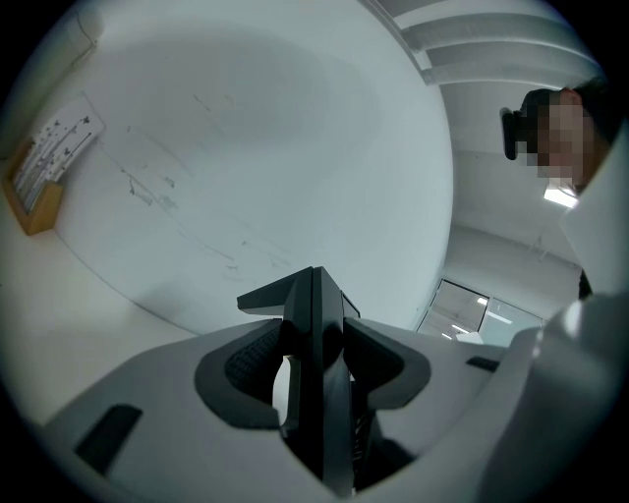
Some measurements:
**What's the depth of point (297, 168) in this frame? Roughly is fine. Reply in plain English.**
Around 20 centimeters.

**How much depth separates point (372, 148) from point (452, 250)? Roughly is fine. Reply in plain English.**
Point (452, 250) sits 182 centimeters further back.

**How far away does the point at pixel (314, 314) sit from the point where this was shot? Roughly is fine. Reply in plain English.**
That's 10 centimeters.

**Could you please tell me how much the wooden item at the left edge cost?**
Can't tell from the photo.

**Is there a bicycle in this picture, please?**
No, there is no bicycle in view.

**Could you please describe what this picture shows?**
A fisheye view shows a black gripper in front of a scuffed white wall, with a wooden item holding a patterned white sheet on the left and a person wearing a dark head-mounted device on the right.

**What is the true 3D distance from the point at pixel (314, 314) to point (226, 207)? Roughly is fine. Reply in plain English.**
Around 16 centimeters, point to point.

